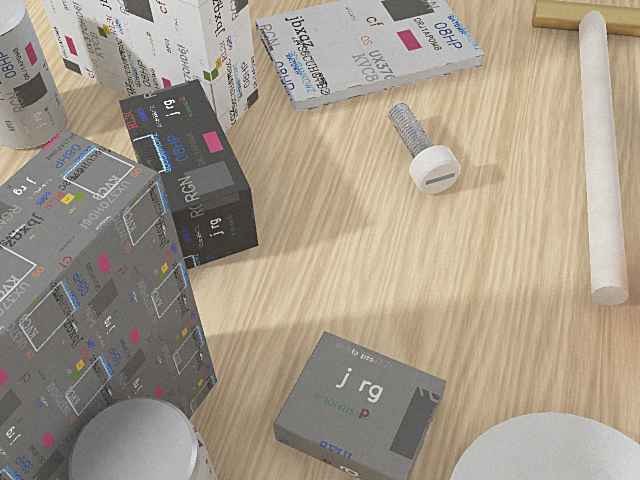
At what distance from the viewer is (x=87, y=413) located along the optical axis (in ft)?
1.247

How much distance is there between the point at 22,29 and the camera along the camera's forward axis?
1.911 ft

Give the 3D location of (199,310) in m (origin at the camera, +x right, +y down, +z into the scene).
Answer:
(-0.089, 0.052, 0.554)

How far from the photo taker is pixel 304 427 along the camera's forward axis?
47.0cm

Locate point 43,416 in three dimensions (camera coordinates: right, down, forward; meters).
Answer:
(-0.127, 0.081, 0.346)

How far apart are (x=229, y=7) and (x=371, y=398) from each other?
32.2 centimetres

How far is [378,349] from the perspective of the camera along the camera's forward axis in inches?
20.94

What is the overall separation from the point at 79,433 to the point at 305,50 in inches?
17.93

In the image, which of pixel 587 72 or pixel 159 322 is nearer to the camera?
pixel 159 322

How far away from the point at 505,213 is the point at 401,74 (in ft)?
0.568

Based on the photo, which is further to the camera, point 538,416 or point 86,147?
point 538,416

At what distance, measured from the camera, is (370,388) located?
485mm

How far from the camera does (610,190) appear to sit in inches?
23.03

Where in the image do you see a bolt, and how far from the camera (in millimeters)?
(429,159), 593 millimeters

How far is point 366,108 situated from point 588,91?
0.642 feet

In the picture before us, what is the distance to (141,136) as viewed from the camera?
567 millimetres

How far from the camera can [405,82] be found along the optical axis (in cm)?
70.1

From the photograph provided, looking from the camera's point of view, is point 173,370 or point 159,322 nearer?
point 159,322
